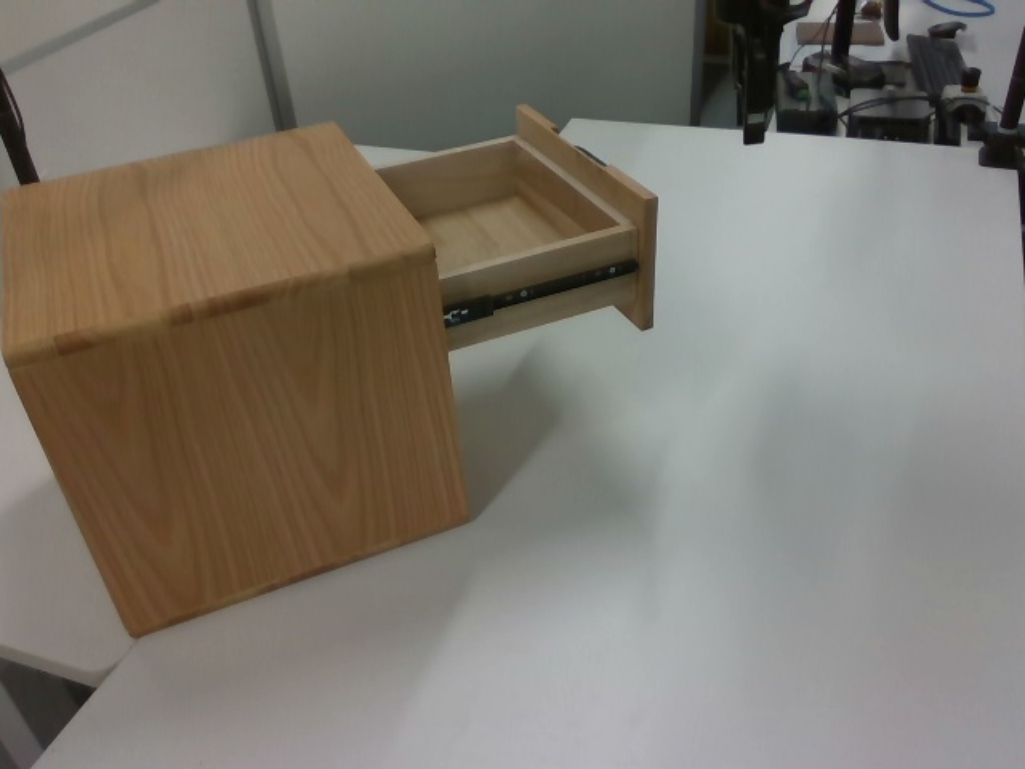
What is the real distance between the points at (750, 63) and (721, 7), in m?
0.071
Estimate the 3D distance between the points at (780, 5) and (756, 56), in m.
0.058
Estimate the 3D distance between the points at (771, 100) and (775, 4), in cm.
9.0
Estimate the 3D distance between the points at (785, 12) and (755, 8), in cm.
3.5
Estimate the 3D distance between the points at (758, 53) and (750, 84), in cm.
3.0
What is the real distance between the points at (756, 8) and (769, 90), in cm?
7.9
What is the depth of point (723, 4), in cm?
97.4
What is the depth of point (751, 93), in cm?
98.0
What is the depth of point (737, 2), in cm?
96.0
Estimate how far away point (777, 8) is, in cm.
96.0
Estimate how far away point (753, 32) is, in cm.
97.0
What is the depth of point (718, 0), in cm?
98.2
